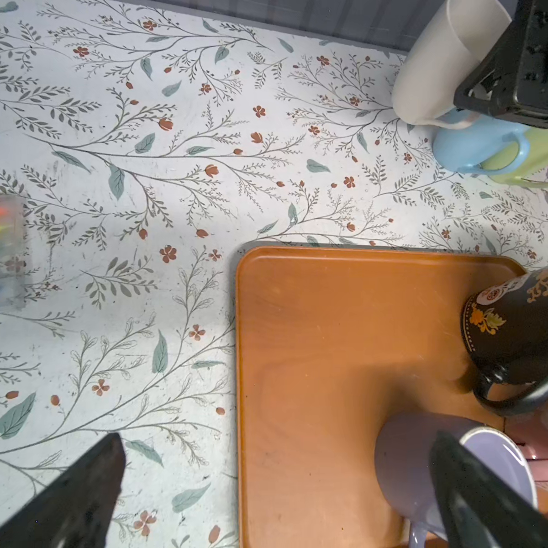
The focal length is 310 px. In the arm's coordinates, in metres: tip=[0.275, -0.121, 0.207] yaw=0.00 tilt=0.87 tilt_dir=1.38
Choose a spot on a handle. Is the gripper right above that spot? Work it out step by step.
Handle: pixel (524, 402)
Spot straight below the gripper: (224, 425)
Offset right in the picture: about 0.250 m
Offset up in the picture: about 0.015 m
Picture right, in the arm's axes = (cos(yaw), sin(yaw)) = (cos(0.00), sin(0.00)) = (1.000, 0.000)
Picture up, in the arm's axes = (-sin(yaw), cos(yaw)) = (0.000, 1.000)
Move = offset right * picture right + offset up * picture up = 0.250 * (1.000, 0.000) + 0.015 * (0.000, 1.000) = (0.250, 0.015) m
Goal = tip + move = (0.275, -0.121) + (0.250, 0.015) = (0.525, -0.106) m
Length of the move = sqrt(0.250^2 + 0.015^2) = 0.250 m
Lined up (within 0.02 m)? 0.250 >= 0.02, so no
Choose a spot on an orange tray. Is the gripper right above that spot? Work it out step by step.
Orange tray: pixel (350, 349)
Spot straight below the gripper: (224, 425)
Offset right in the picture: about 0.124 m
Offset up in the picture: about 0.065 m
Picture right, in the arm's axes = (cos(yaw), sin(yaw)) = (cos(0.00), sin(0.00)) = (1.000, 0.000)
Picture up, in the arm's axes = (-sin(yaw), cos(yaw)) = (0.000, 1.000)
Move = offset right * picture right + offset up * picture up = 0.124 * (1.000, 0.000) + 0.065 * (0.000, 1.000) = (0.124, 0.065) m
Goal = tip + move = (0.275, -0.121) + (0.124, 0.065) = (0.399, -0.056) m
Length of the move = sqrt(0.124^2 + 0.065^2) = 0.140 m
Lined up (within 0.02 m)? 0.140 >= 0.02, so no
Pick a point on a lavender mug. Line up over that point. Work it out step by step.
Lavender mug: pixel (408, 434)
Spot straight below the gripper: (224, 425)
Offset right in the picture: about 0.154 m
Offset up in the picture: about -0.008 m
Picture right, in the arm's axes = (cos(yaw), sin(yaw)) = (cos(0.00), sin(0.00)) = (1.000, 0.000)
Picture up, in the arm's axes = (-sin(yaw), cos(yaw)) = (0.000, 1.000)
Move = offset right * picture right + offset up * picture up = 0.154 * (1.000, 0.000) + (-0.008) * (0.000, 1.000) = (0.154, -0.008) m
Goal = tip + move = (0.275, -0.121) + (0.154, -0.008) = (0.429, -0.129) m
Length of the move = sqrt(0.154^2 + (-0.008)^2) = 0.154 m
Already lined up (within 0.02 m)? 0.154 >= 0.02, so no
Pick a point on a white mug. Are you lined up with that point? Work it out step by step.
White mug: pixel (466, 27)
Spot straight below the gripper: (224, 425)
Offset right in the picture: about 0.219 m
Offset up in the picture: about 0.356 m
Picture right, in the arm's axes = (cos(yaw), sin(yaw)) = (cos(0.00), sin(0.00)) = (1.000, 0.000)
Picture up, in the arm's axes = (-sin(yaw), cos(yaw)) = (0.000, 1.000)
Move = offset right * picture right + offset up * picture up = 0.219 * (1.000, 0.000) + 0.356 * (0.000, 1.000) = (0.219, 0.356) m
Goal = tip + move = (0.275, -0.121) + (0.219, 0.356) = (0.494, 0.235) m
Length of the move = sqrt(0.219^2 + 0.356^2) = 0.418 m
Lined up (within 0.02 m)? 0.418 >= 0.02, so no
